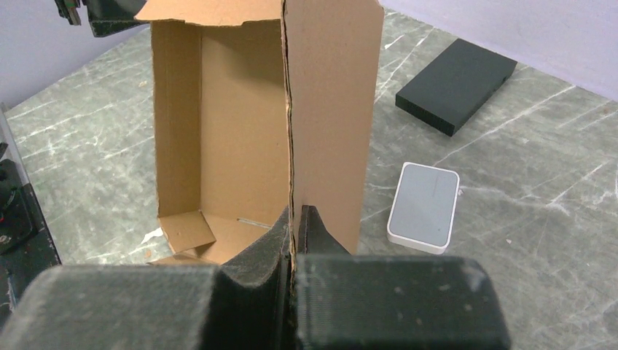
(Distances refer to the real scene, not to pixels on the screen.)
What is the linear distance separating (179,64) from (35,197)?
1.243 ft

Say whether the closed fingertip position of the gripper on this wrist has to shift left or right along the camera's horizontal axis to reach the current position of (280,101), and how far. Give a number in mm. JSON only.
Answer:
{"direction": "left", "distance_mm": 33}

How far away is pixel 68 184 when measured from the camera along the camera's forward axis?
51.7 centimetres

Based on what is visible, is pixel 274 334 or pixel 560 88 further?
pixel 560 88

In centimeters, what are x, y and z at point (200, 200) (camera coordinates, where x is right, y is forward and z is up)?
(-15.4, 42.4, -3.6)

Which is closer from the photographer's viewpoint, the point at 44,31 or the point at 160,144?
the point at 160,144

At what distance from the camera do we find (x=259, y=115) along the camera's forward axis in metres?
0.367

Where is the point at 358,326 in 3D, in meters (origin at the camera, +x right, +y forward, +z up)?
(0.004, 0.030, -0.014)

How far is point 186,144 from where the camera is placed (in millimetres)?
392

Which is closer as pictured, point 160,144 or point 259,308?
point 259,308

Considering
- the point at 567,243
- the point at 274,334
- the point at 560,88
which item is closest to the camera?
the point at 274,334

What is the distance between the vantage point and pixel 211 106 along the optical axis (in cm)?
38.7

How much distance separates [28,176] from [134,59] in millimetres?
305

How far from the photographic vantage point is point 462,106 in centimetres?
43.7

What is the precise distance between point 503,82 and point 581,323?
334mm

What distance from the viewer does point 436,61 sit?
0.491 m

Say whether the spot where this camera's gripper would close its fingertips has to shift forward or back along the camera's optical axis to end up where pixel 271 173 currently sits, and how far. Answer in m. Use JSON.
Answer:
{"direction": "forward", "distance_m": 0.229}

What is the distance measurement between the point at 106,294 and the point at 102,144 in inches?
24.98

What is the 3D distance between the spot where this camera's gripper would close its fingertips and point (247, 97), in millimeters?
254

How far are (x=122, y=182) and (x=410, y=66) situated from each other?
0.506 meters

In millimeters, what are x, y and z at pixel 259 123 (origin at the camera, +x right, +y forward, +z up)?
(-65, 370, 58)

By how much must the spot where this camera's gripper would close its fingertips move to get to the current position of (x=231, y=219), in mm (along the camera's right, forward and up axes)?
(-103, 264, -42)

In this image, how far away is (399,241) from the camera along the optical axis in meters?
0.369

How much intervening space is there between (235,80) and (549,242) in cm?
40.2

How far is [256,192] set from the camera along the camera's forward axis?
39.1 centimetres

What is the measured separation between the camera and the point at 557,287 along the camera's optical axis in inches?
12.88

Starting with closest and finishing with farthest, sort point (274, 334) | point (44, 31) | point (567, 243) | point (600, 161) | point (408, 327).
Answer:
point (408, 327)
point (274, 334)
point (567, 243)
point (600, 161)
point (44, 31)
